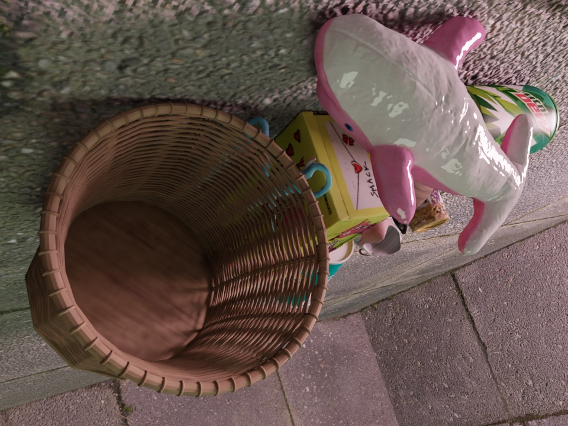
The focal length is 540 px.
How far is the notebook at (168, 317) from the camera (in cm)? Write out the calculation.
Endpoints: (157, 264), (158, 363)
Real size ~ 15.6 cm
Apparent size = sqrt((158 - 157)**2 + (363 - 264)**2) = 99 px
Depth = focal length * real size / apparent size = 540 * 15.6 / 99 = 85.1 cm
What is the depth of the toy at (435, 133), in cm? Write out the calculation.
Endpoints: (353, 13), (475, 254)
Real size ~ 23.8 cm
Apparent size = sqrt((475 - 353)**2 + (254 - 13)**2) = 270 px
Depth = focal length * real size / apparent size = 540 * 23.8 / 270 = 47.6 cm
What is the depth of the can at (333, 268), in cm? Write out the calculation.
Endpoints: (287, 304), (354, 243)
Real size ~ 15.2 cm
Apparent size = sqrt((354 - 287)**2 + (304 - 243)**2) = 91 px
Depth = focal length * real size / apparent size = 540 * 15.2 / 91 = 90.2 cm
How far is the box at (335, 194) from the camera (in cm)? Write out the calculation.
Endpoints: (297, 114), (352, 252)
Real size ~ 16.6 cm
Apparent size = sqrt((352 - 297)**2 + (252 - 114)**2) = 149 px
Depth = focal length * real size / apparent size = 540 * 16.6 / 149 = 60.2 cm
